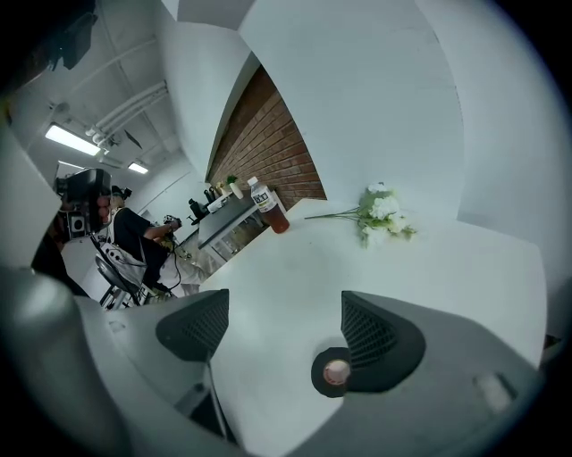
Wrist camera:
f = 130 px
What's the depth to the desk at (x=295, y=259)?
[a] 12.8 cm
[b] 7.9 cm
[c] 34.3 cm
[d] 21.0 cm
c
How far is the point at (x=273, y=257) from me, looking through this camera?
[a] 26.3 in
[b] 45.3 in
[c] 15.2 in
c
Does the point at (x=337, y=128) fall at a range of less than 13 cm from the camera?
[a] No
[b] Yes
a
